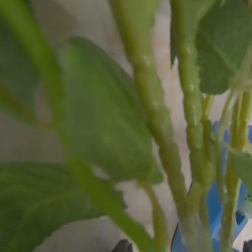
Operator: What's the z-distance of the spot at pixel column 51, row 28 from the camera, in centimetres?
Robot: The spot at pixel column 51, row 28 sits about 6.9cm away.
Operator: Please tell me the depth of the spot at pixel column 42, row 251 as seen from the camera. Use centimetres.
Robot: I'd estimate 7.5cm.
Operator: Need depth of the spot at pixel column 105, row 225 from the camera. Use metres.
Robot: Maybe 0.093m.
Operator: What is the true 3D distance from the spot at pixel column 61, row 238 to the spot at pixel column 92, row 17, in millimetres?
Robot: About 74mm.
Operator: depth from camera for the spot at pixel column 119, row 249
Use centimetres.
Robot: Close to 8.3cm.
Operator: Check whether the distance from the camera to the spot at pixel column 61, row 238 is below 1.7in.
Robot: No
